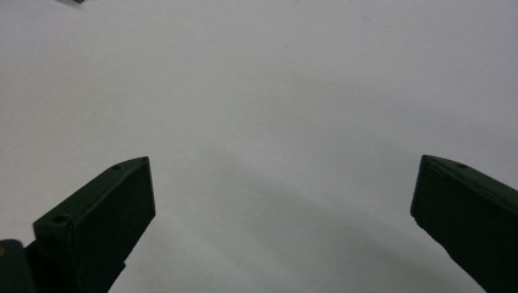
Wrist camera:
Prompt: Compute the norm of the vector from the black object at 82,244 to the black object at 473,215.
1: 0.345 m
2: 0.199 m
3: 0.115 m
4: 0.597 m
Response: 3: 0.115 m

